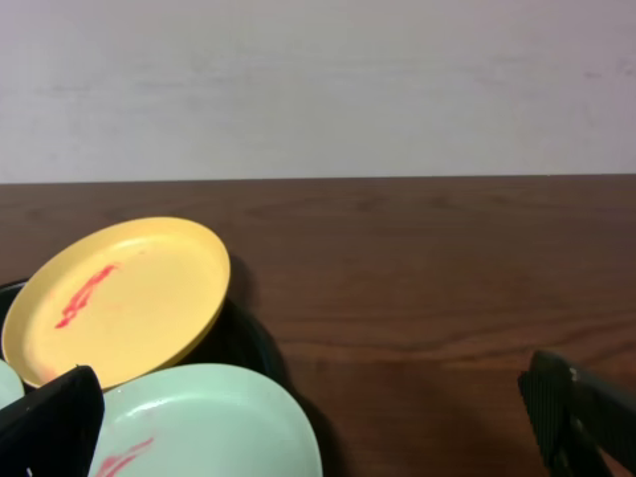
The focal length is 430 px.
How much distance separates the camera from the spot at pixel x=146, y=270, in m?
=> 0.373 meters
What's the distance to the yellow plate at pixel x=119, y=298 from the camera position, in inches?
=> 13.9 inches
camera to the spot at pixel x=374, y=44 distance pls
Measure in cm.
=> 52.2 centimeters
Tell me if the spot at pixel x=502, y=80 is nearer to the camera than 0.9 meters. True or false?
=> True
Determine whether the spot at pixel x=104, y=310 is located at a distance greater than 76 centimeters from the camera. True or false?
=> False
